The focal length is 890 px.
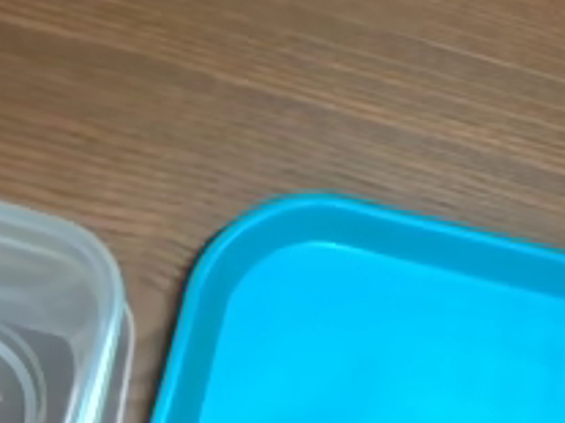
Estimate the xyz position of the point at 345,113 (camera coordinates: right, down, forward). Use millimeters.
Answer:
(26, -40, 358)

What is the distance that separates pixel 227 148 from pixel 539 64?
0.143 metres

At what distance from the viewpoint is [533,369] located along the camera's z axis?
33.6 centimetres

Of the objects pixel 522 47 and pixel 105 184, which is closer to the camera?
pixel 105 184

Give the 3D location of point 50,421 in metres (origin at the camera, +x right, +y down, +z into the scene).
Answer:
(-0.073, 0.067, 0.304)

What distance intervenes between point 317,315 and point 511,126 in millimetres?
118

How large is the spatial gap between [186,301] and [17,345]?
0.182 ft

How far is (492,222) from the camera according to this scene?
1.161 feet

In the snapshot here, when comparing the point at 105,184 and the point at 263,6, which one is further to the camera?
the point at 263,6

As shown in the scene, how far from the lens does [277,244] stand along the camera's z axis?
0.332 m

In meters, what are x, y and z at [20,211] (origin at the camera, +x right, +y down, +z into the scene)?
(-0.060, 0.000, 0.221)

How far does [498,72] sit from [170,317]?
0.171m

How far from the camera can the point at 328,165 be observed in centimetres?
35.0

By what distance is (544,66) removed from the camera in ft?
1.243

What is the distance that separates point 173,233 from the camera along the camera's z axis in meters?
0.334

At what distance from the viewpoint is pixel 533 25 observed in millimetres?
384

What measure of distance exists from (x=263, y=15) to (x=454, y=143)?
9.4 cm

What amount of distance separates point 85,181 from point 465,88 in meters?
0.157

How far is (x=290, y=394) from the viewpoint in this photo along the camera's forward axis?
0.321 m

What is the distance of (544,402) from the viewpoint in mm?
333
